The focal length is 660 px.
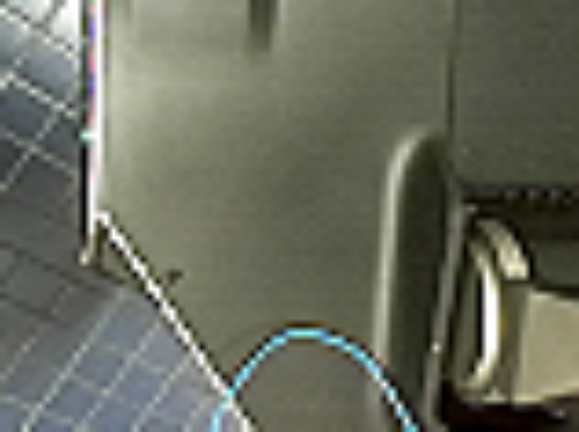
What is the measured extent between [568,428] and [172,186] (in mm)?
352

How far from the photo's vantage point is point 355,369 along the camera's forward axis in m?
0.476

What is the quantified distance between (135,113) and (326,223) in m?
0.140

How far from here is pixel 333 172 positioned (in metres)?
0.452

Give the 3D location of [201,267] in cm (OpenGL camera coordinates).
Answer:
(-5.6, -3.4, -44.6)

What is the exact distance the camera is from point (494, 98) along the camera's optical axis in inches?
19.28

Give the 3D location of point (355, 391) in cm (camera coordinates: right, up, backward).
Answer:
(4.9, -12.9, -47.9)

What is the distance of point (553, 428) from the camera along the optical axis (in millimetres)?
491

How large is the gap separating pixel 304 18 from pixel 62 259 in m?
0.442

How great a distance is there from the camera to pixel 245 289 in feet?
1.490

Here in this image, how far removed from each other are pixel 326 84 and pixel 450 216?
0.397 feet

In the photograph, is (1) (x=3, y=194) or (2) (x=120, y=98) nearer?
(2) (x=120, y=98)

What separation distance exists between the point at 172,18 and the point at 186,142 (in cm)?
7.6

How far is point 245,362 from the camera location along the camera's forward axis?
461 millimetres

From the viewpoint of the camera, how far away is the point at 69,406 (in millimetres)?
805

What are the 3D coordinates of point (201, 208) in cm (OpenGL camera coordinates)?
(-5.5, 0.5, -44.0)

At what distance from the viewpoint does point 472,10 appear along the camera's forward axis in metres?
0.483

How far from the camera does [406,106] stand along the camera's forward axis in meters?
0.452

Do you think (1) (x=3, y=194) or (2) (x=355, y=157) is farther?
(1) (x=3, y=194)

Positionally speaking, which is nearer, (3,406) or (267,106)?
(267,106)

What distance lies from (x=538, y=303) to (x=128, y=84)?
0.284 m
